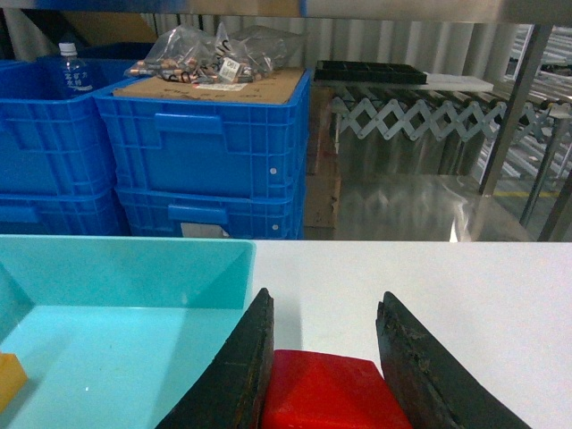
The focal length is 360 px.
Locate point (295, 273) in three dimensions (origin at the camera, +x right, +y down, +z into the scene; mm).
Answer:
(7, 72, 519)

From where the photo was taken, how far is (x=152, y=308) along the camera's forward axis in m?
0.440

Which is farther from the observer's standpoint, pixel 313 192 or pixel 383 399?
pixel 313 192

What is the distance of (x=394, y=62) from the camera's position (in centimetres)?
195.9

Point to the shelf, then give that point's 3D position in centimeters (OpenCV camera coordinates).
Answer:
[524,89], at (75.6, -43.7, 115.3)

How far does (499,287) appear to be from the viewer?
0.514 meters

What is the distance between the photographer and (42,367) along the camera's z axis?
1.226ft

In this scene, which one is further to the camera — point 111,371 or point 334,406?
point 111,371

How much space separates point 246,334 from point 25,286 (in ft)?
1.555

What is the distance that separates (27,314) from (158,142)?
30.1cm

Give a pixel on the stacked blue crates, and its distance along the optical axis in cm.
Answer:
[206,147], 57.7 cm

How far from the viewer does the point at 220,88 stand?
2.317 feet

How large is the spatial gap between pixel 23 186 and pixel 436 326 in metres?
0.670

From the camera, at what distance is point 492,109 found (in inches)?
57.44

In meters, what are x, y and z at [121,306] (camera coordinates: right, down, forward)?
(-0.208, 0.101, 0.442)

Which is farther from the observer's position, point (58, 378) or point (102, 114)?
point (102, 114)

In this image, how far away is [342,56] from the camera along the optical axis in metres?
1.943

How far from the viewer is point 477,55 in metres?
1.918

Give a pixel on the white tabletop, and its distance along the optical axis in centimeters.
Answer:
[464, 296], 49.7 centimeters
